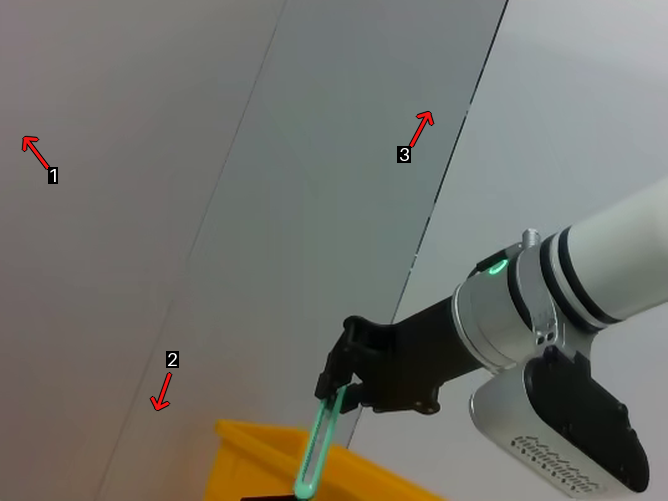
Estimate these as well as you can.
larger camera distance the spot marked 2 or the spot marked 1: the spot marked 2
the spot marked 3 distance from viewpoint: 911 millimeters
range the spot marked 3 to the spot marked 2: 477 millimeters
